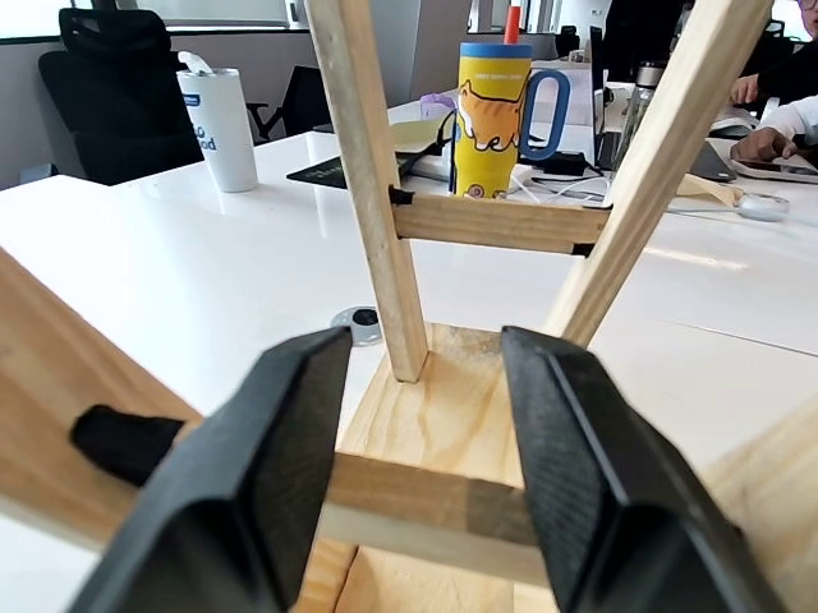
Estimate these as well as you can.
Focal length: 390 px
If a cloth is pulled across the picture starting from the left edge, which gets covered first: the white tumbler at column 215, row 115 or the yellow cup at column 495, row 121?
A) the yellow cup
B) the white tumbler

B

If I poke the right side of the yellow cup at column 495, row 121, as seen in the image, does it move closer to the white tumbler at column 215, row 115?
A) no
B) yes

B

